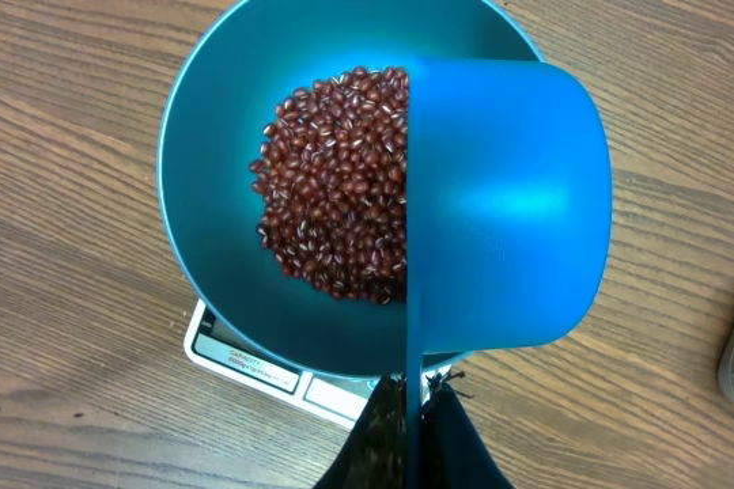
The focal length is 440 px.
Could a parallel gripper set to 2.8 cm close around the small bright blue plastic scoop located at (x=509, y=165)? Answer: no
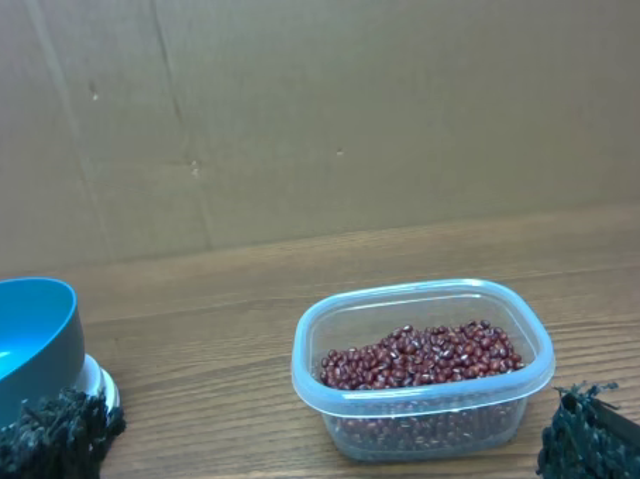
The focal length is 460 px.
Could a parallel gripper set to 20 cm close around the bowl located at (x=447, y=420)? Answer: yes
